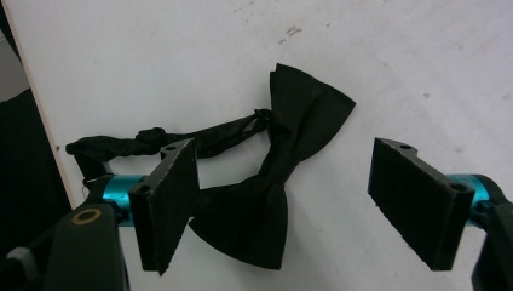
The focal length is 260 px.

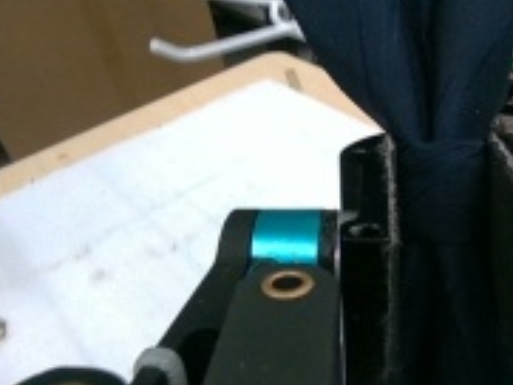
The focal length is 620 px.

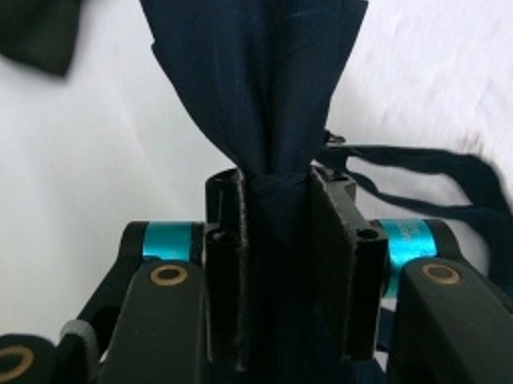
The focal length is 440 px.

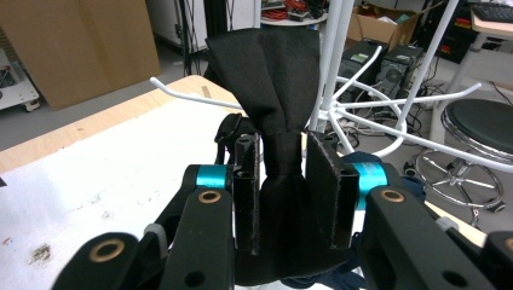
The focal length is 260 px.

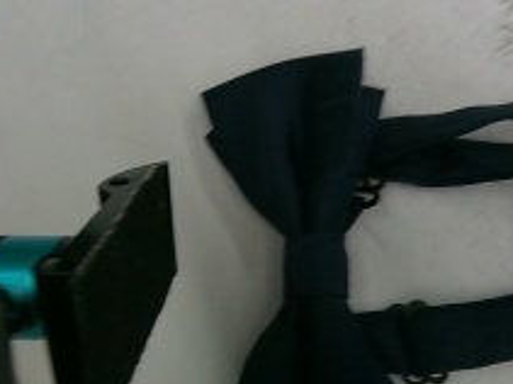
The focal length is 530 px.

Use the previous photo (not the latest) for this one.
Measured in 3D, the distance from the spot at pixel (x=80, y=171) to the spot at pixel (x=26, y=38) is 150.2 cm.
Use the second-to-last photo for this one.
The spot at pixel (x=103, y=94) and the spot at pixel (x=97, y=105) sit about 12.6 cm from each other.
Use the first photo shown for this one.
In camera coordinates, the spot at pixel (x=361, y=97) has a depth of 14.5 cm.
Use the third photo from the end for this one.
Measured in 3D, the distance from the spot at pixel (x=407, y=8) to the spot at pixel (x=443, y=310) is 16.4 cm.
